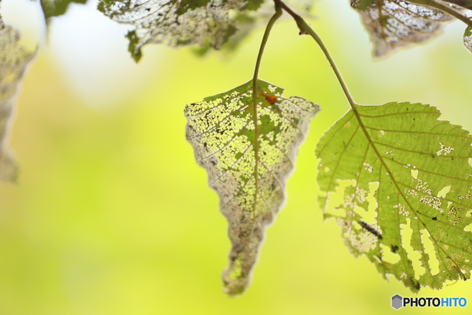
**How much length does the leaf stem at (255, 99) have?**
5.4 cm

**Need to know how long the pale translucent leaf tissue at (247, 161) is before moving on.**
5.4 cm

